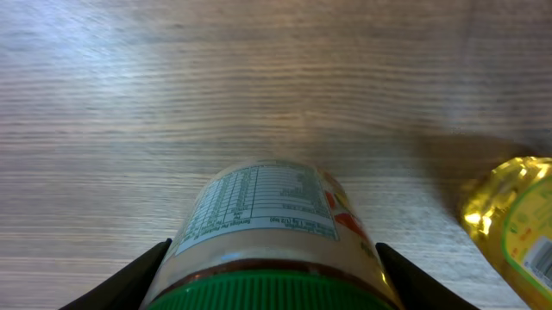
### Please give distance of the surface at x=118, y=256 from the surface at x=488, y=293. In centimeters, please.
~24.4 cm

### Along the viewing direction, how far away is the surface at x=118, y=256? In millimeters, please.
Estimated at 188 mm.

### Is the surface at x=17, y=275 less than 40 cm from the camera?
Yes.

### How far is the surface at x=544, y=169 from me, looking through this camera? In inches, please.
Its depth is about 5.3 in.

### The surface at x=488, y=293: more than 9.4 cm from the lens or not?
Yes.

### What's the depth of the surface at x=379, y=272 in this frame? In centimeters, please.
Roughly 7.0 cm from the viewpoint.

